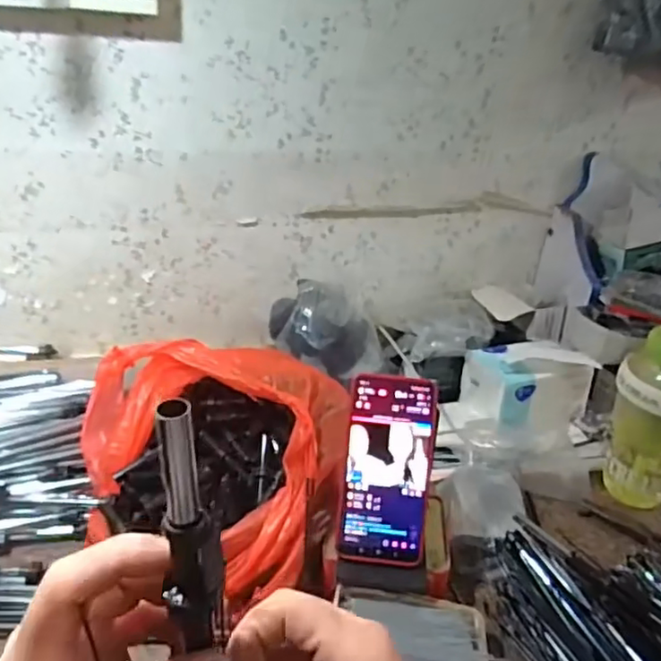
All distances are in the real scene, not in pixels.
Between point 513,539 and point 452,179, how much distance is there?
500 millimetres

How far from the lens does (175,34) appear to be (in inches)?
27.04

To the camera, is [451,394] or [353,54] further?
[451,394]

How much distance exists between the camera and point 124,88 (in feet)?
2.275

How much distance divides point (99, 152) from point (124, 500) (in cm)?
40.0

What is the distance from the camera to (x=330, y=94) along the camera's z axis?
0.765 metres

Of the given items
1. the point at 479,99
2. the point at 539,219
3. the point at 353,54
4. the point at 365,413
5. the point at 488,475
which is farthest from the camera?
the point at 539,219

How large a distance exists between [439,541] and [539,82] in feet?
2.044

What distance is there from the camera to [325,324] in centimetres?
79.2

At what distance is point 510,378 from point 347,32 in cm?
46.6

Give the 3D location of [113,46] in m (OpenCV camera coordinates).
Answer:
(-0.239, -0.312, 0.671)

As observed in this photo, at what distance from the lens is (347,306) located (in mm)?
796

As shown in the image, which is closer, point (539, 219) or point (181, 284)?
point (181, 284)

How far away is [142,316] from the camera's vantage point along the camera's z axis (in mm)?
843

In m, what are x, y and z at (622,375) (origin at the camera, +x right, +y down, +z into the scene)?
(0.325, 0.050, 0.680)

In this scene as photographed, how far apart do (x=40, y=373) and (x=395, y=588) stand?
0.541 meters

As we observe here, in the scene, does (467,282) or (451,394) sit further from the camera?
(467,282)

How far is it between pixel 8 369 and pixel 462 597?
0.631m

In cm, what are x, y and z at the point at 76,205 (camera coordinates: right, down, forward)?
(-30.9, -15.2, 74.4)

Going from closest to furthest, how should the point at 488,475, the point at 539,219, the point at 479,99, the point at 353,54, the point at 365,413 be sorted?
the point at 365,413 → the point at 488,475 → the point at 353,54 → the point at 479,99 → the point at 539,219

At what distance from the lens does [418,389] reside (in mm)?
550

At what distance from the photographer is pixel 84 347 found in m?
0.846

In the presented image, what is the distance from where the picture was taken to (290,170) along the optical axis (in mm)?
797
